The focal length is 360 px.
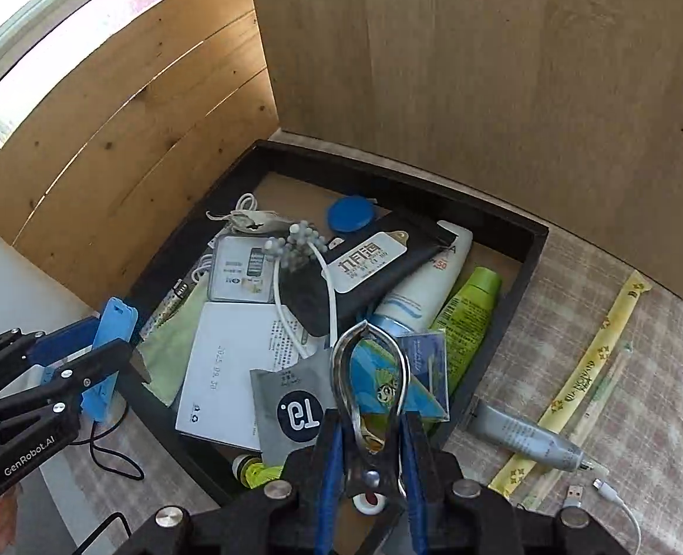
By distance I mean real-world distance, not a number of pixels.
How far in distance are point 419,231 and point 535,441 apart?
196mm

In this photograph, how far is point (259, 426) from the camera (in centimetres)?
24.8

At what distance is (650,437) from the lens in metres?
0.192

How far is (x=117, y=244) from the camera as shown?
39.4 centimetres

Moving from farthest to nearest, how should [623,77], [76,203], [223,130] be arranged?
[223,130], [76,203], [623,77]

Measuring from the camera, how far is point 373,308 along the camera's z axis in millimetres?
289

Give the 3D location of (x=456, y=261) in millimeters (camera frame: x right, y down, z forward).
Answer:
(95, -15, 293)

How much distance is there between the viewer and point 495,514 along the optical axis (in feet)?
0.195

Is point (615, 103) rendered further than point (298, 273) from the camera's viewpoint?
No

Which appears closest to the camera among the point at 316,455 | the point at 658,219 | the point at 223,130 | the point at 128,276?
the point at 316,455

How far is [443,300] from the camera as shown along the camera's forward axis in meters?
0.282

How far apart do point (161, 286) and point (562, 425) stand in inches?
16.60

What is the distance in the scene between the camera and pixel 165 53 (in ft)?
1.161

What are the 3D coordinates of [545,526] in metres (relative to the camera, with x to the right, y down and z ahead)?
(0.044, 0.053, 0.055)

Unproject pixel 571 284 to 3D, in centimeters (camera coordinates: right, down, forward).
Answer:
(20.6, 0.0, 27.9)

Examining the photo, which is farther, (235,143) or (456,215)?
(235,143)

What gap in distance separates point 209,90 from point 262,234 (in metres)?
0.246

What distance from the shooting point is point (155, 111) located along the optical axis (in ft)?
1.236

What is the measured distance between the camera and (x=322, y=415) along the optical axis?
23.5cm

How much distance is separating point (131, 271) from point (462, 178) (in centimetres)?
41.3

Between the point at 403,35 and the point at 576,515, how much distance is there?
362 millimetres

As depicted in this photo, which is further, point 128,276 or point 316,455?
point 128,276
